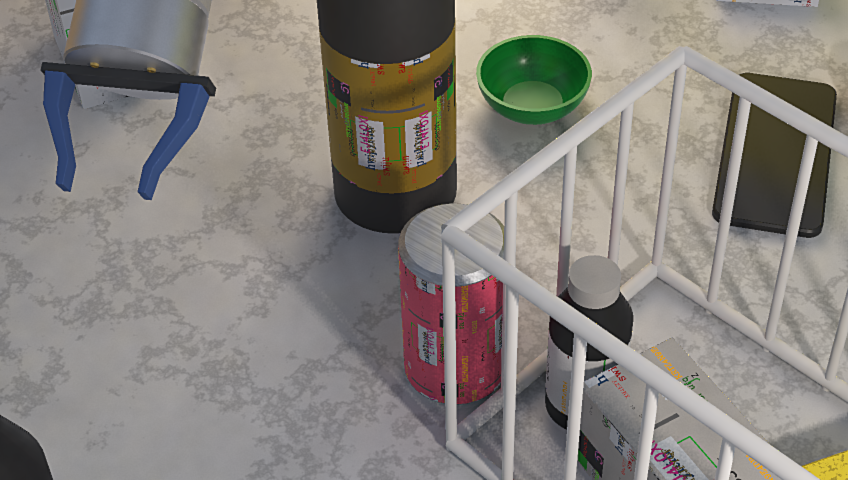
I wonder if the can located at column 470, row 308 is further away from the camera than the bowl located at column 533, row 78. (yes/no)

No.

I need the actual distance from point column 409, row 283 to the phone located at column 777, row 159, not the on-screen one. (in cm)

Approx. 34.0 cm.

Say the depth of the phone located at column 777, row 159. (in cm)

Approx. 113.6 cm.

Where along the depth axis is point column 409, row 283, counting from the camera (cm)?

Approx. 93.4 cm.

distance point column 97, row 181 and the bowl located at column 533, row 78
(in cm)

Approx. 33.4 cm.

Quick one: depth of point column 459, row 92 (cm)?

Approx. 120.4 cm.

